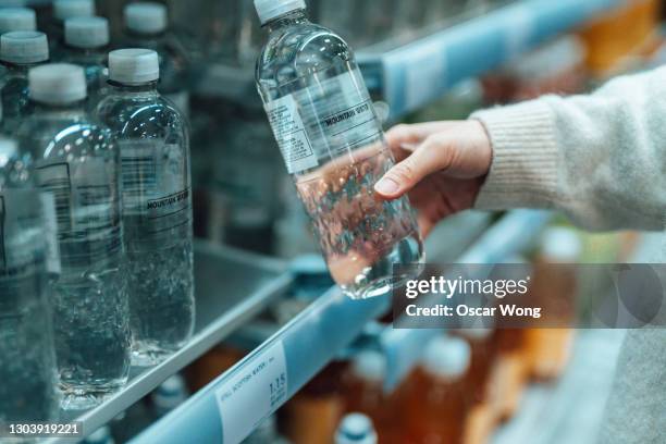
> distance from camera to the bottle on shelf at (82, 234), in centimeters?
Approximately 71.6 cm.
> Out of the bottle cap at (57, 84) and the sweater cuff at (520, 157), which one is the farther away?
Farther: the sweater cuff
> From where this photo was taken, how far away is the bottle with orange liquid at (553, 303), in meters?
I'd estimate 1.477 m.
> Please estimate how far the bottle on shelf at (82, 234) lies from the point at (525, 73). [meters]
Looks like 0.906 m.
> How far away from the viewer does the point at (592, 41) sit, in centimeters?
Roughly 178.4 cm.
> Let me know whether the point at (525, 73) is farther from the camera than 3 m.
no
